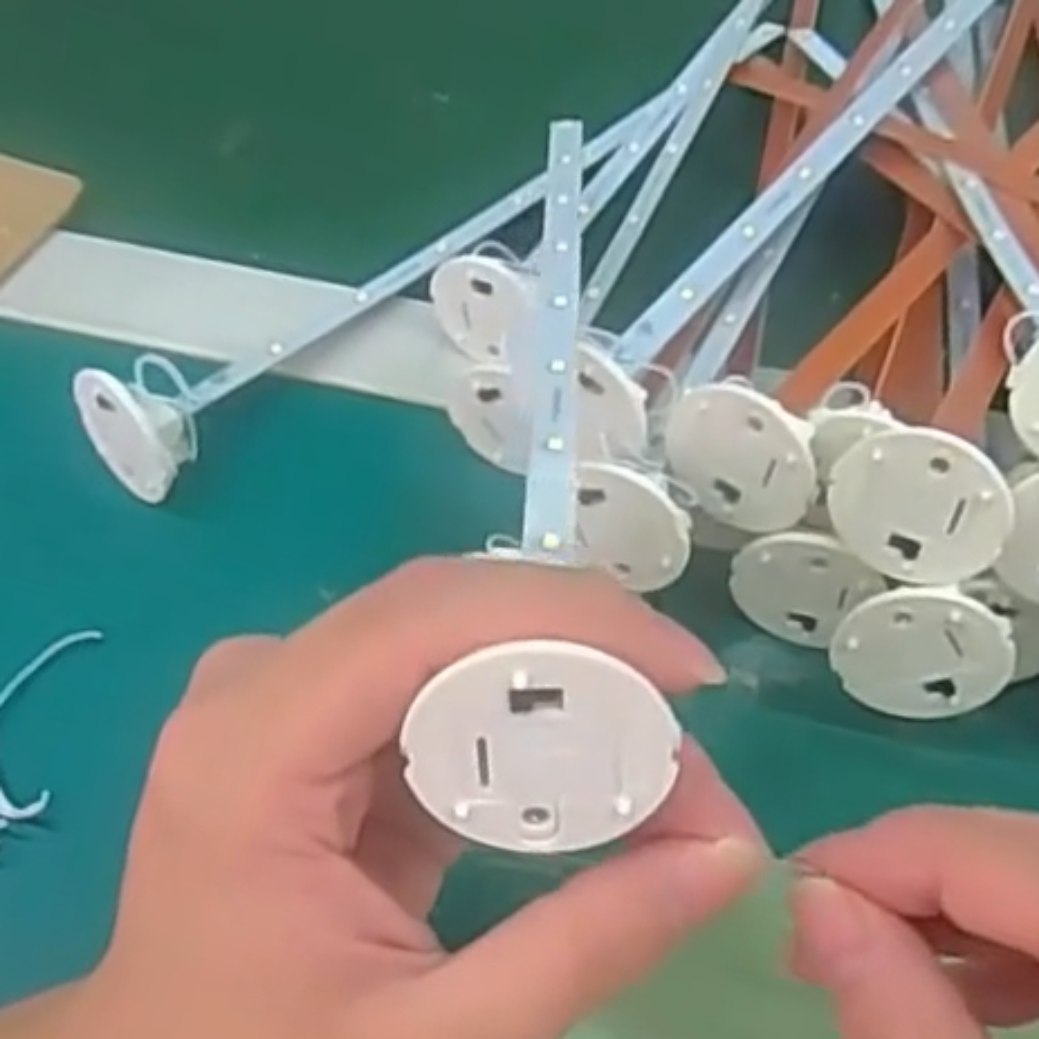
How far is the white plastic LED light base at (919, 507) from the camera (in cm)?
29.8
